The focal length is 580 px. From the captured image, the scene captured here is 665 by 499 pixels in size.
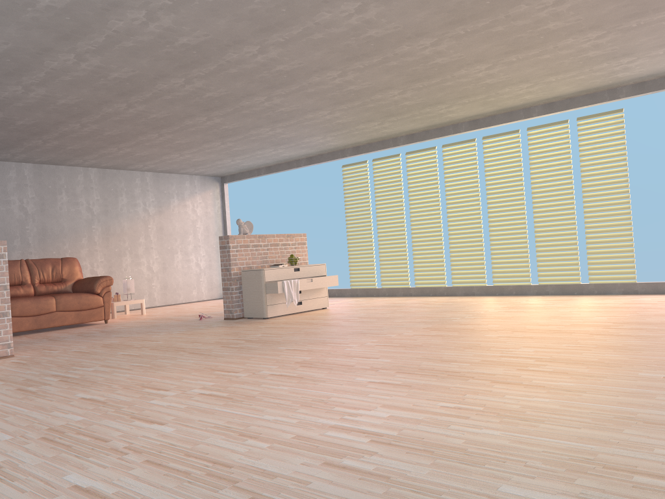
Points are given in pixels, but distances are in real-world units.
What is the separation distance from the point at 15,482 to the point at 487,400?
192cm

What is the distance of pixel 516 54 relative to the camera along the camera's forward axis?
5.39 metres

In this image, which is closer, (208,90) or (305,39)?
(305,39)

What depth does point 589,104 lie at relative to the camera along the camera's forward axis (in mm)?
7079

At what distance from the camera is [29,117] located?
6384mm

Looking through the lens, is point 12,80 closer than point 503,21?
No

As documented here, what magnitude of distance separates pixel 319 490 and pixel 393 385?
4.43ft

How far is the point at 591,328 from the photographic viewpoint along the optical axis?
4.51 metres

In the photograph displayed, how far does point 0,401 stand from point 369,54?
12.7ft

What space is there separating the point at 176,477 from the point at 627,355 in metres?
2.71

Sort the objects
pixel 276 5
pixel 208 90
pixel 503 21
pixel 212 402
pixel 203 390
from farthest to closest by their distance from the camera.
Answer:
pixel 208 90 > pixel 503 21 > pixel 276 5 > pixel 203 390 > pixel 212 402

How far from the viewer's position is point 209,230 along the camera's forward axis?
11.5 meters

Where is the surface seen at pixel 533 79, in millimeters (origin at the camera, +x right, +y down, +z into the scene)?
(2190, -1850, 6274)

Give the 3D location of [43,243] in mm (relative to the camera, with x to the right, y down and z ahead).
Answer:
(-4527, -86, 9012)

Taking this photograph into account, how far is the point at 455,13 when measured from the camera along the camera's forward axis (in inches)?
172

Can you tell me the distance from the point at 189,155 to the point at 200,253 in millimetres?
2596

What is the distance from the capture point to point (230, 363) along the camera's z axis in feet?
13.4

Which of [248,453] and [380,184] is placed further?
[380,184]

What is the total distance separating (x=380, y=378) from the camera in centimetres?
325

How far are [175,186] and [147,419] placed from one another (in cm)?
870

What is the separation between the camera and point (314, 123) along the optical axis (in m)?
7.59

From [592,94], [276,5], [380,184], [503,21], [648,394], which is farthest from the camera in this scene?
[380,184]

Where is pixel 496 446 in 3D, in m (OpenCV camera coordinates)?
(0.58, 0.69, 2.02)
